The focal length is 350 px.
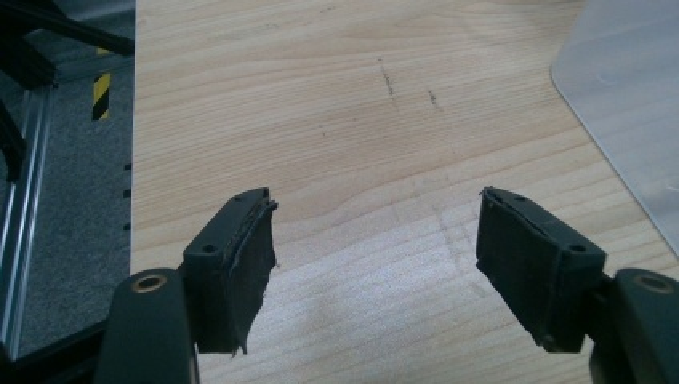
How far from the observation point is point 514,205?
87mm

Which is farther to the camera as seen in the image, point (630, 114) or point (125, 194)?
point (125, 194)

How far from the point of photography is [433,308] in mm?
145

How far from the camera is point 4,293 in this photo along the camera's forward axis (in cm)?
80.5

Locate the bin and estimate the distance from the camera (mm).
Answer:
(633, 120), 153 mm

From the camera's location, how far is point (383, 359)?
0.14 meters

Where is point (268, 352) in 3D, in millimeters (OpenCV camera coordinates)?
(-30, 67, 143)

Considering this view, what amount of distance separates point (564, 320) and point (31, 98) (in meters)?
1.45

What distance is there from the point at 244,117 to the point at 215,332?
0.489ft

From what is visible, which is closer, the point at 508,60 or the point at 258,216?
the point at 258,216

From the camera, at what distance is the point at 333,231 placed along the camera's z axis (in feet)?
0.54

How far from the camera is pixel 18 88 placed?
1088mm

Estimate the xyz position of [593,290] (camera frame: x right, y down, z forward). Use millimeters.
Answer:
(51, 20, 69)

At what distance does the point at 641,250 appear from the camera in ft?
0.48

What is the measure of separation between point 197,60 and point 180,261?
13.3 cm

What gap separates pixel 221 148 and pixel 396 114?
3.84 inches

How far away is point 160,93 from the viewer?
0.697 feet

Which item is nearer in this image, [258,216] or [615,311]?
[615,311]
